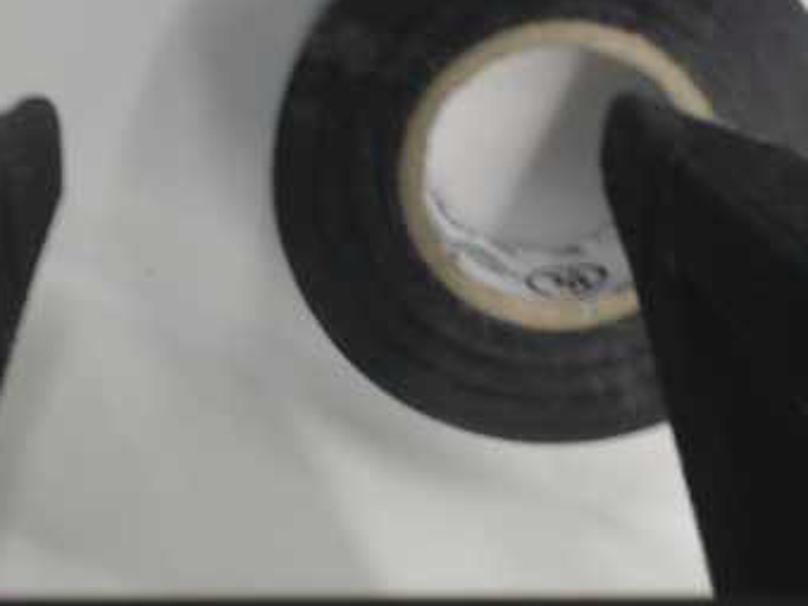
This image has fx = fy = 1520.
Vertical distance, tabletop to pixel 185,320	0in
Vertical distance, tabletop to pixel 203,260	0in
